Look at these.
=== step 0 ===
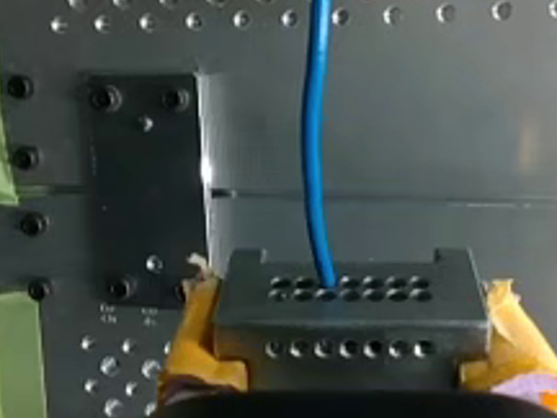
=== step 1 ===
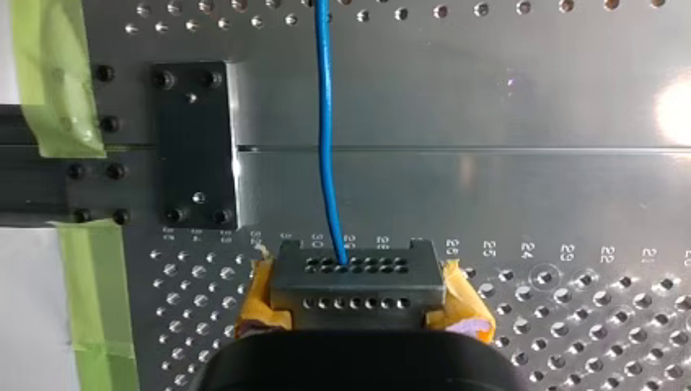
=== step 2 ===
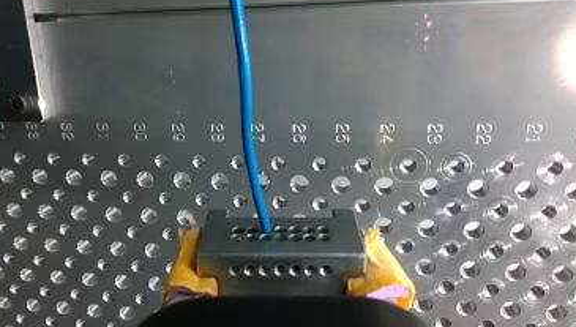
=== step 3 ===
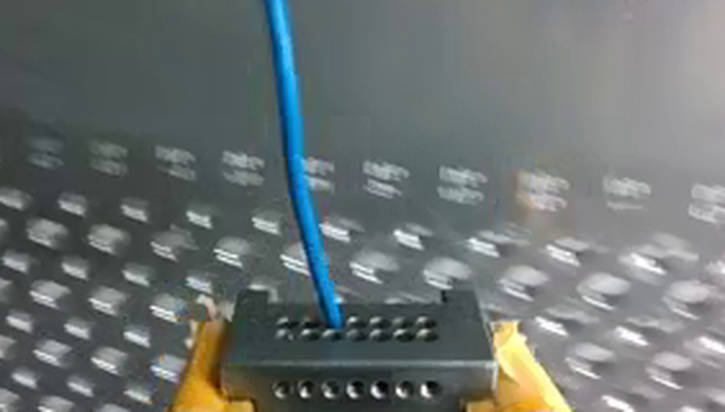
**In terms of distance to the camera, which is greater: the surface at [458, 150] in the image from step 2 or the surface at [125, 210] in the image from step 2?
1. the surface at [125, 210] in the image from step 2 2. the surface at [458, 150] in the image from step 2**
1

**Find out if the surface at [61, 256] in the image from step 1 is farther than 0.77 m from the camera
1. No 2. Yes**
1

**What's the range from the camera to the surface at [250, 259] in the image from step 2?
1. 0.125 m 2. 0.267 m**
1

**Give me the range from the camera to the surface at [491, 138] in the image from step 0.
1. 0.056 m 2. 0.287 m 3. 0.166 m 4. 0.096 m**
2

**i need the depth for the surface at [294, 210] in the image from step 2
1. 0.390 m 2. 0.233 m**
2

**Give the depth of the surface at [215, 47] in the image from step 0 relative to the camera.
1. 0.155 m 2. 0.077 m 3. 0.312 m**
3

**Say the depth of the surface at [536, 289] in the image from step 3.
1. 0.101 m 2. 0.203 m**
2

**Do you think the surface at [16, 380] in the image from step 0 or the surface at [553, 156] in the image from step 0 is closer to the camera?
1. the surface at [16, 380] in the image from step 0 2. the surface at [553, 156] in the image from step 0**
2

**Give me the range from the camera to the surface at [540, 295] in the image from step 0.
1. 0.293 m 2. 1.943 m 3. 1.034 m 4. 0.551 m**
1

